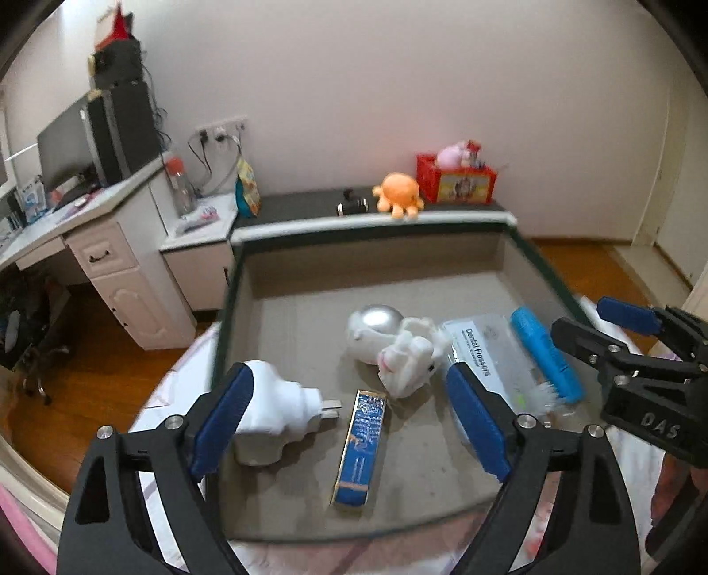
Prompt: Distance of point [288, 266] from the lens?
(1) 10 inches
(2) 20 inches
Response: (1) 10 inches

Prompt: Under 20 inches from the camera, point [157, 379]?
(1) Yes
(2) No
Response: (2) No

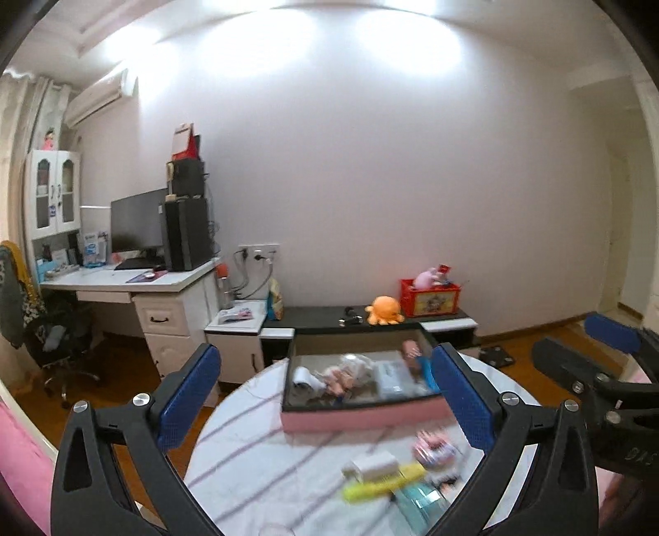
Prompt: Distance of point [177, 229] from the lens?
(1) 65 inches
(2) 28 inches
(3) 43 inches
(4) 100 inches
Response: (3) 43 inches

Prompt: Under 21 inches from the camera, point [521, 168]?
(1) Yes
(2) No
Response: (2) No

